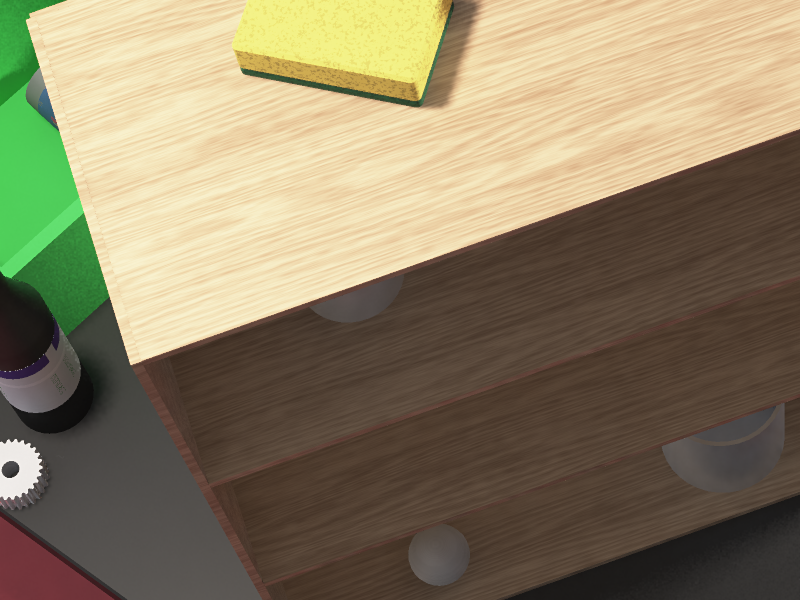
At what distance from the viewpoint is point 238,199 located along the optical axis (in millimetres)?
1355

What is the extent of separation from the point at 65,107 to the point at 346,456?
37.1 cm

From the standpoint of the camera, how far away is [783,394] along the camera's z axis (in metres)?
1.64

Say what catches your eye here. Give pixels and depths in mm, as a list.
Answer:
- gear (26, 476): 1866 mm

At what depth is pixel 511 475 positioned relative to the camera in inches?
64.75

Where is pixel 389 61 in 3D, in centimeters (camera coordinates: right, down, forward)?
(-0.5, -12.4, 134.4)

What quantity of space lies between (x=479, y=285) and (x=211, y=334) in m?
0.24

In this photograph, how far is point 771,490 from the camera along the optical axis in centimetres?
180.2

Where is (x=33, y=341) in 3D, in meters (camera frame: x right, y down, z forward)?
(-0.252, 0.029, 1.778)

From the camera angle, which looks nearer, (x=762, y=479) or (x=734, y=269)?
(x=734, y=269)

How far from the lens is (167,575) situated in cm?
184.1

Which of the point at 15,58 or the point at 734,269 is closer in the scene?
the point at 734,269

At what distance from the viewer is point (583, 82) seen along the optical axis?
1357mm

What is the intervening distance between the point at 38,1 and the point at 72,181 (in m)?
0.14

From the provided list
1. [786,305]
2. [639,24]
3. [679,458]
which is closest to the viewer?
[639,24]

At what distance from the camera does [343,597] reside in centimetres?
181.0

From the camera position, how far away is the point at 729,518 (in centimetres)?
180.1

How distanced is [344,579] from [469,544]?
0.09m
